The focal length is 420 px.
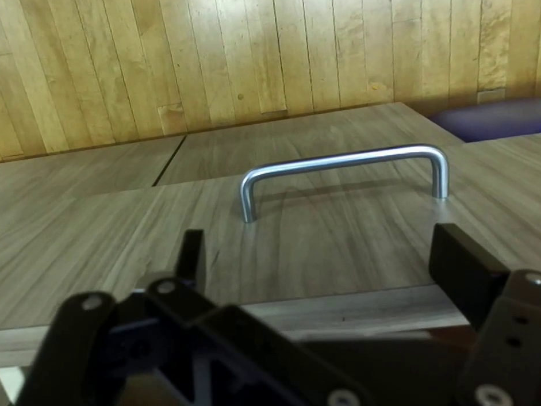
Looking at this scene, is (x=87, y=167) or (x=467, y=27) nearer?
(x=87, y=167)

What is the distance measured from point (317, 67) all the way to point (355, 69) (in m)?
0.08

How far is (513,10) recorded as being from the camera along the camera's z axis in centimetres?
84.3

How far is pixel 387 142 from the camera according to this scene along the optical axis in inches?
24.29

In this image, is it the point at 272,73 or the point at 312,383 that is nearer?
the point at 312,383

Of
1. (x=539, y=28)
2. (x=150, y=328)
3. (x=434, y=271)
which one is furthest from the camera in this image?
(x=539, y=28)

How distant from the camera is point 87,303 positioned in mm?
104

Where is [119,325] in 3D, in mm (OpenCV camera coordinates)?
(-40, 32, 108)

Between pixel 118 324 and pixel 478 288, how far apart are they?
0.11 m

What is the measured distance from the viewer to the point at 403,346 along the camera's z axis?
0.320 ft

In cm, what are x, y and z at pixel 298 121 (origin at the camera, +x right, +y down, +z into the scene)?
(5.3, -15.8, 81.9)

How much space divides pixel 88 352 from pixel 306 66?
869 mm

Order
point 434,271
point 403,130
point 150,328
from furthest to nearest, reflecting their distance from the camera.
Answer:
1. point 403,130
2. point 434,271
3. point 150,328

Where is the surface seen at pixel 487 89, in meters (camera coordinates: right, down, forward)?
(0.441, -0.232, 0.897)

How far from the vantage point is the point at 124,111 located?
957mm

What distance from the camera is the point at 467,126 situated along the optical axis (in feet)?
2.22

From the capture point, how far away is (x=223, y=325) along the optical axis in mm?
93

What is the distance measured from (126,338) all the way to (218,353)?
0.118 ft

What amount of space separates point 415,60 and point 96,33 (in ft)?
2.24

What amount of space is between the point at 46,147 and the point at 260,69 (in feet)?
1.82

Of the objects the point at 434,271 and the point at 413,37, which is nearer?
the point at 434,271

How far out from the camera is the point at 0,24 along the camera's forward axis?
903 millimetres

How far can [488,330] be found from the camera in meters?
0.09
